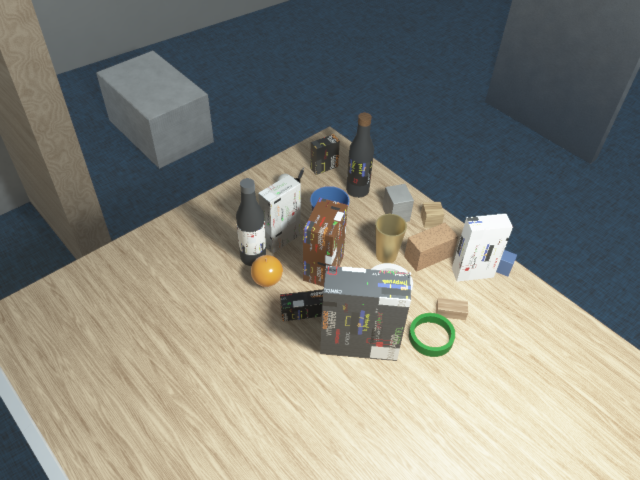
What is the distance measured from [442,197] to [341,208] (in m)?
1.73

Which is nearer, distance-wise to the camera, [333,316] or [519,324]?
[333,316]

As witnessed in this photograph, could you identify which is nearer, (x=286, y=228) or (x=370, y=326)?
(x=370, y=326)

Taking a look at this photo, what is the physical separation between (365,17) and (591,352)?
325.5 centimetres

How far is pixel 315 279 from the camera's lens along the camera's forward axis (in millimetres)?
1377

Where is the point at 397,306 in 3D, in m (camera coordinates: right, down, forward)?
(0.141, 0.121, 1.127)

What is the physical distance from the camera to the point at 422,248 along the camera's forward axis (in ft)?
4.52

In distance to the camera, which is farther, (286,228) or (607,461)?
(286,228)

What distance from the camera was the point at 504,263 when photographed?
1397 mm

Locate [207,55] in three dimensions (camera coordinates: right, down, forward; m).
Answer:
(-0.672, -1.102, 3.709)

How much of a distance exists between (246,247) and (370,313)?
361 millimetres

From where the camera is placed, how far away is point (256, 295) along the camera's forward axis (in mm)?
1366

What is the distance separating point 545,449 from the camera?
3.767 feet

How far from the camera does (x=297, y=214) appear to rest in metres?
1.43

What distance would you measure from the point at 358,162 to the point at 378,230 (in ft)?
0.70

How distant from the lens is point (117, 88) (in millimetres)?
2959

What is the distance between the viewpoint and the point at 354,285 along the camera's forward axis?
3.700 ft
